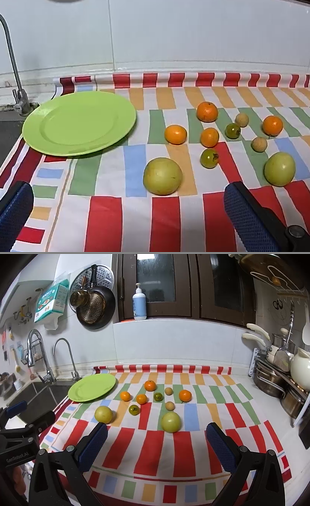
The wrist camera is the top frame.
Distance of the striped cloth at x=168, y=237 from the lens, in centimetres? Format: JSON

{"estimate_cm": 24.6}

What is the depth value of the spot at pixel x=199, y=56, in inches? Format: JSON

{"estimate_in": 22.1}

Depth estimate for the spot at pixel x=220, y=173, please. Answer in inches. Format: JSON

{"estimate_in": 13.0}

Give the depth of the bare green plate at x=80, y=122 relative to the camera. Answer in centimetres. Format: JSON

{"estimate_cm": 43.4}

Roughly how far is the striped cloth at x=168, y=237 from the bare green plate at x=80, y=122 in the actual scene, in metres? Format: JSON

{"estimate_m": 0.284}

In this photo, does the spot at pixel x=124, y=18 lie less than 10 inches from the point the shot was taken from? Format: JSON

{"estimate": false}

